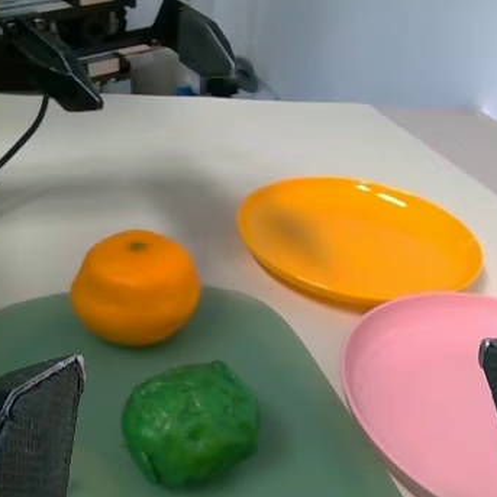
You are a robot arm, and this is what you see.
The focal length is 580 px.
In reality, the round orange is 7 centimetres wide.
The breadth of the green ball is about 6 centimetres.
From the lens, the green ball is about 24 centimetres away.
